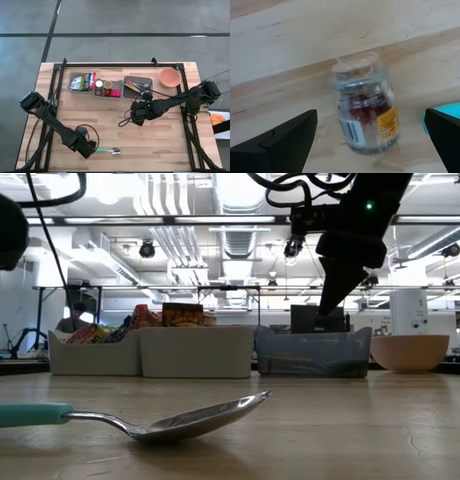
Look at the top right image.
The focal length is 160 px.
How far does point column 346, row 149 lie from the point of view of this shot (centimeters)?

14.9

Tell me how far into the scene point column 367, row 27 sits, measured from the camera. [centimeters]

10.7

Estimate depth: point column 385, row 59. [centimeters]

11.4

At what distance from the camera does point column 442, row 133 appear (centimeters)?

8.3

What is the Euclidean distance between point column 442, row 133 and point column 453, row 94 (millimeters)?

53

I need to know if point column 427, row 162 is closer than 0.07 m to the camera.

no

